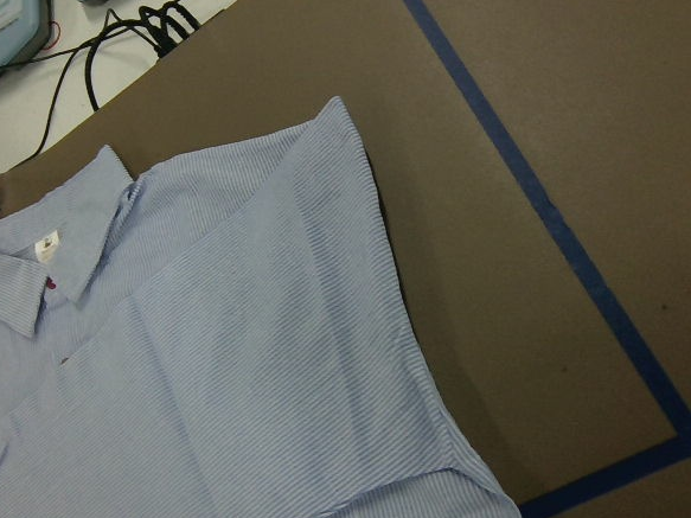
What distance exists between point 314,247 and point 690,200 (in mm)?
201

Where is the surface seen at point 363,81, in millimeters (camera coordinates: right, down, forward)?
(12, -116, 359)

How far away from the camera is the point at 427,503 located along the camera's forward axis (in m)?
0.278

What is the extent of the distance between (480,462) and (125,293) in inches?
10.64

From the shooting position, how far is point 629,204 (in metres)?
0.275

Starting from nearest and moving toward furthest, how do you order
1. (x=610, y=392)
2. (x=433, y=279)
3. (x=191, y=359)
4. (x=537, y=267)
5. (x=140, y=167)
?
(x=610, y=392) < (x=537, y=267) < (x=433, y=279) < (x=191, y=359) < (x=140, y=167)

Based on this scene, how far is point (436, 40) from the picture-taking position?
0.344m

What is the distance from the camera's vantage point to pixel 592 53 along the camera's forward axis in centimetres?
30.2

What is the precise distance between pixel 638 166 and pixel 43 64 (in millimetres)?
692

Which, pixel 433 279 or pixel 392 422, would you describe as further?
pixel 433 279

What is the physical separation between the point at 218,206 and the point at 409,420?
0.196 meters

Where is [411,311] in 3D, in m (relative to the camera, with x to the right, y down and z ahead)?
(0.037, 0.029, 0.309)

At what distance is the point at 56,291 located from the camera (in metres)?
0.423

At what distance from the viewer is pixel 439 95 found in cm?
33.4

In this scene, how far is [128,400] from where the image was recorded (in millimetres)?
369

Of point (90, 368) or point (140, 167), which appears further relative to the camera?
point (140, 167)

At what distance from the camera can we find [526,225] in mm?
293

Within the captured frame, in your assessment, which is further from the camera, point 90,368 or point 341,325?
point 90,368

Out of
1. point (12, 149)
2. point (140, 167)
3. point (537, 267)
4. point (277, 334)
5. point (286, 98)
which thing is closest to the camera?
point (537, 267)

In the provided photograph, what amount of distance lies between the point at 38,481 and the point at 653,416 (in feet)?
1.285

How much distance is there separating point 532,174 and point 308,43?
0.612 feet

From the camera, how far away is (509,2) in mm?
330

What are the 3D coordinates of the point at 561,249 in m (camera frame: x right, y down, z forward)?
(0.112, -0.005, 0.283)
